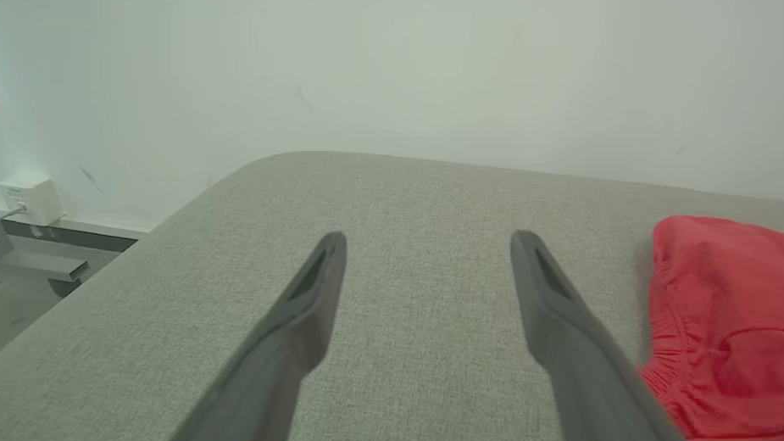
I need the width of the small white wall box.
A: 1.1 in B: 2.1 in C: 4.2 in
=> C
